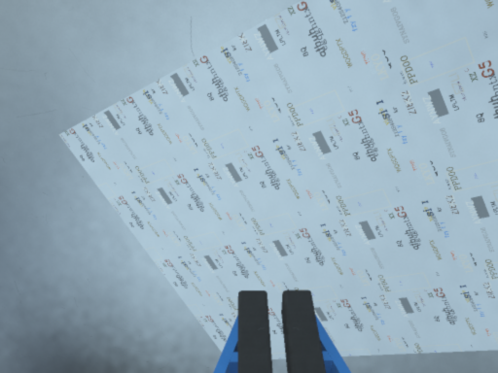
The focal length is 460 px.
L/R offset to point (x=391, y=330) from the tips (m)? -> 0.078 metres to the right
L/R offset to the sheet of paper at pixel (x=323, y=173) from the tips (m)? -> 0.031 metres to the right
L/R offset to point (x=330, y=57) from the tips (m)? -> 0.029 metres to the right
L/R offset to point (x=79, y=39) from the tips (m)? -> 0.094 metres to the left
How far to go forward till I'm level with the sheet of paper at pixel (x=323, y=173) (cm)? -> 9.7 centimetres
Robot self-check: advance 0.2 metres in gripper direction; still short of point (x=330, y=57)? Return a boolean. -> false
